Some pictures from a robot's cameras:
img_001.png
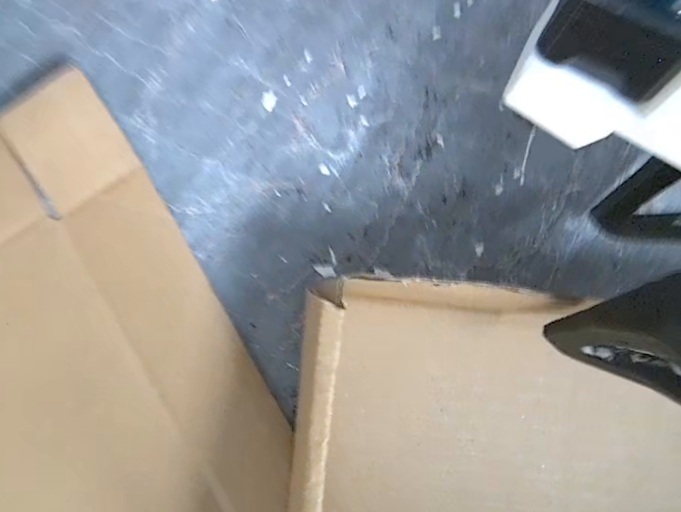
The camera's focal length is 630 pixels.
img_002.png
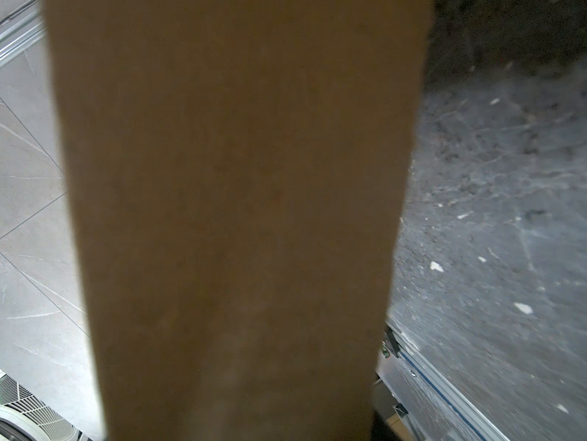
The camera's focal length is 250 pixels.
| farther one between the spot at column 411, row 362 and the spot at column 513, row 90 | the spot at column 411, row 362 |
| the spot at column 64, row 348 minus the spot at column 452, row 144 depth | 50.4cm |
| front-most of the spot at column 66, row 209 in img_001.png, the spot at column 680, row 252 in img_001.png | the spot at column 66, row 209 in img_001.png |
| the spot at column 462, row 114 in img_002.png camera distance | 11.1cm |
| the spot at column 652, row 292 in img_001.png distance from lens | 21.7cm |
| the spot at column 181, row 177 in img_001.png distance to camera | 28.0cm |
